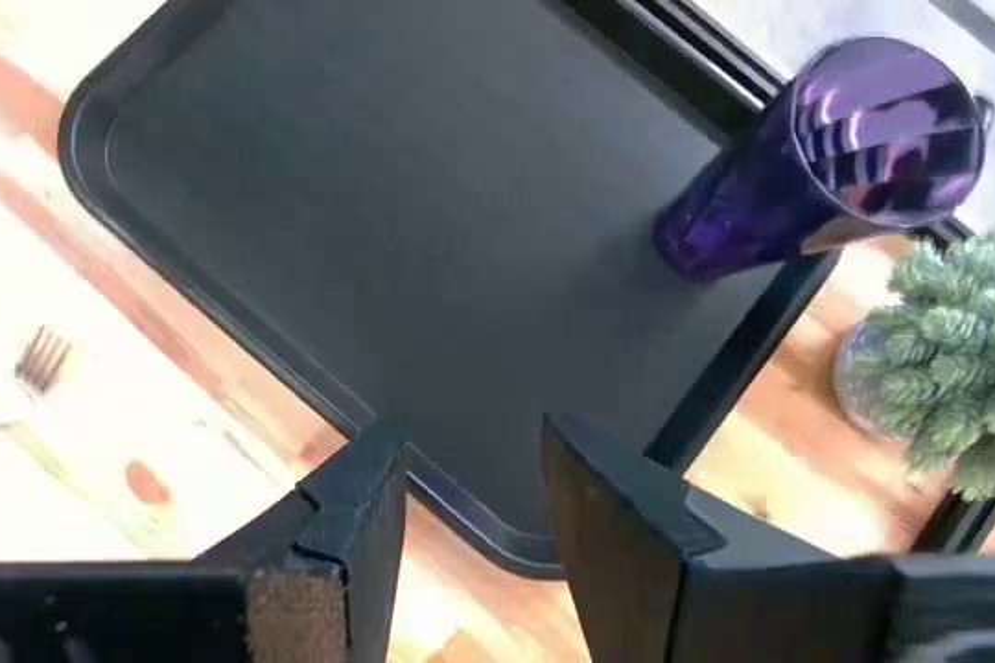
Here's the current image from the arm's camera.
Dragging the purple cup to the right in the image: away from the centre or toward the centre?
=> away from the centre
Does the purple cup lie within pixel columns width / 2 to width?
=> yes
If this photo were mirrored left to right, would the plant end up on the right half?
=> no
Which way should the plant slide to get closer to the centre of the photo, right or left?
=> left
